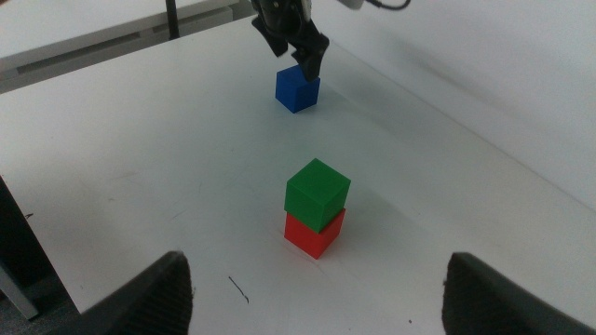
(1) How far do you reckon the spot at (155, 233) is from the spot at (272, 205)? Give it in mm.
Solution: 146 millimetres
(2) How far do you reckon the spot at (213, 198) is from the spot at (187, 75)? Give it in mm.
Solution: 275 millimetres
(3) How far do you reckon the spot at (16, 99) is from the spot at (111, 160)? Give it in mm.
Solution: 201 millimetres
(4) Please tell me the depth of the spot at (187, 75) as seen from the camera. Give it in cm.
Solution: 71.7 centimetres
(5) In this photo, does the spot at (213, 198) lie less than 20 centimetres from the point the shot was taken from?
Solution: nope
